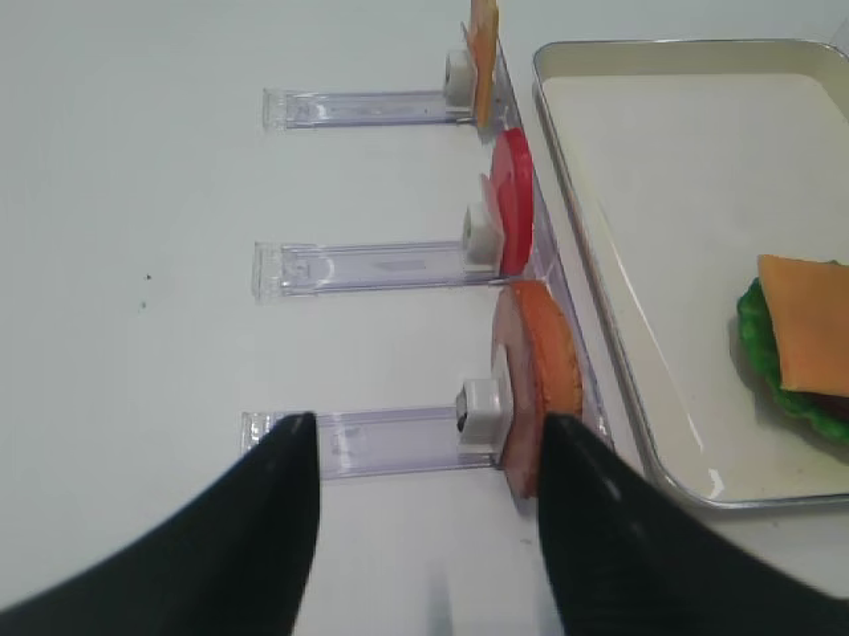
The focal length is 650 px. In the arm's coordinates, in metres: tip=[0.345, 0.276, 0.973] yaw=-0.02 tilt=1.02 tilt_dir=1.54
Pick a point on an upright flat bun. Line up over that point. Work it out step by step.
Upright flat bun: at (536, 384)
Going straight down, the gripper lands at: (423, 634)
Error right in the image ≈ 0.045 m
Error up in the image ≈ 0.076 m
Image right, in the arm's axes = (cos(yaw), sin(yaw)) = (cos(-0.02), sin(-0.02)) = (1.000, -0.020)
Image up, in the arm's axes = (-sin(yaw), cos(yaw)) = (0.020, 1.000)
Move = error right · image right + error up · image up = 0.045 · (1.000, -0.020) + 0.076 · (0.020, 1.000) = (0.047, 0.075) m
Goal = tip + move = (0.345, 0.276) + (0.047, 0.075) = (0.392, 0.351) m
Distance to move = √(0.047² + 0.075²) = 0.089 m
Lined up already (within 0.02 m)? 0.089 ≥ 0.02, so no
